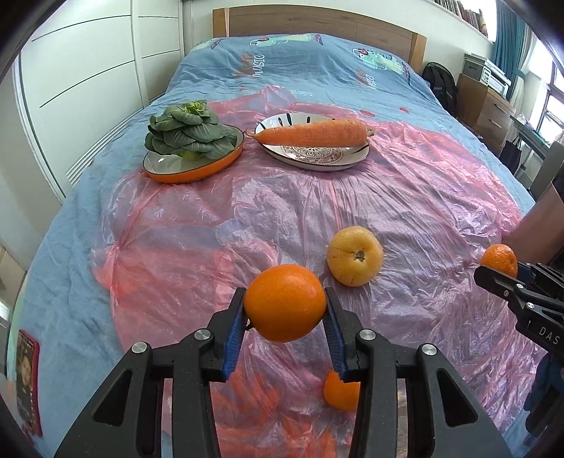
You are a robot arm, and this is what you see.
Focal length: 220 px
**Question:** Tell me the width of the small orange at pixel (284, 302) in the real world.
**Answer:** 1.5 inches

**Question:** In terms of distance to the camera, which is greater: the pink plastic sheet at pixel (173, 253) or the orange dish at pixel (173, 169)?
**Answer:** the orange dish

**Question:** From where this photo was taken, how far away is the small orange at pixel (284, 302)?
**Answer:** 3.6 inches

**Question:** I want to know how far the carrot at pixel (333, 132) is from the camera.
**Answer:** 11.7 inches

